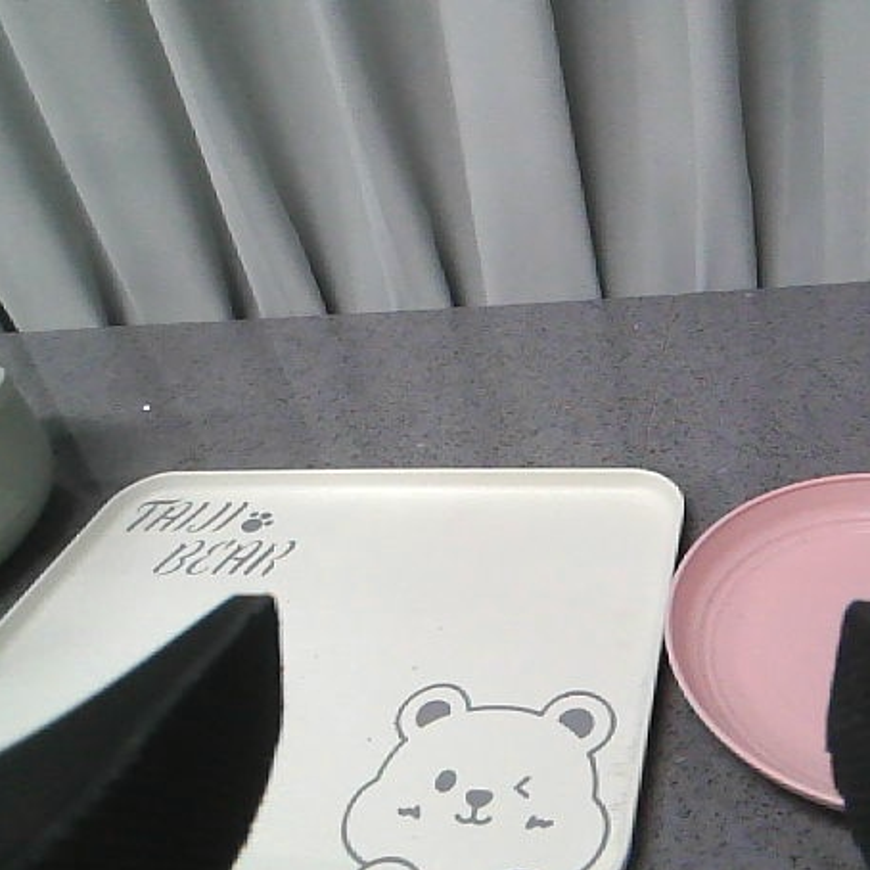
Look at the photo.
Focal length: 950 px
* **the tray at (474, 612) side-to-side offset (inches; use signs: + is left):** 1.7
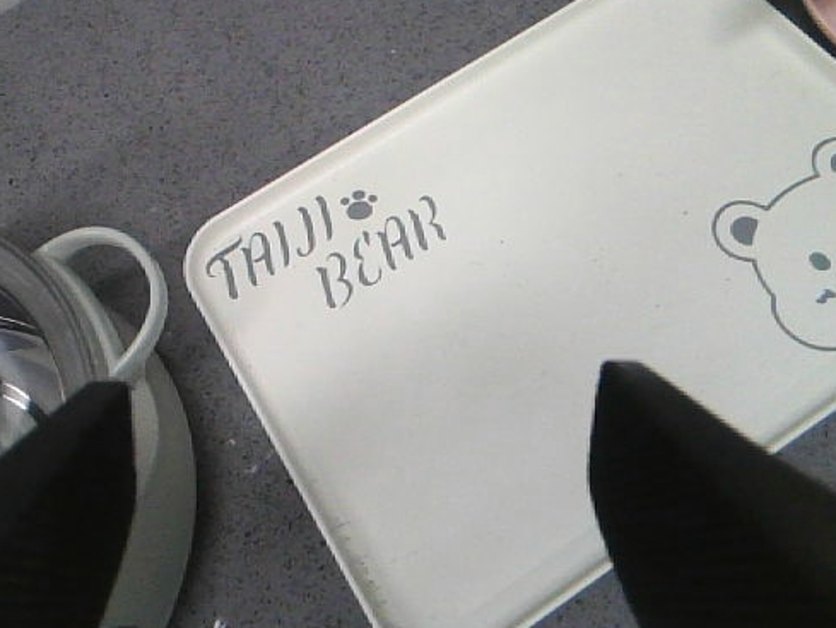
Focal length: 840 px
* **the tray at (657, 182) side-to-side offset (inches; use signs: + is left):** -6.8
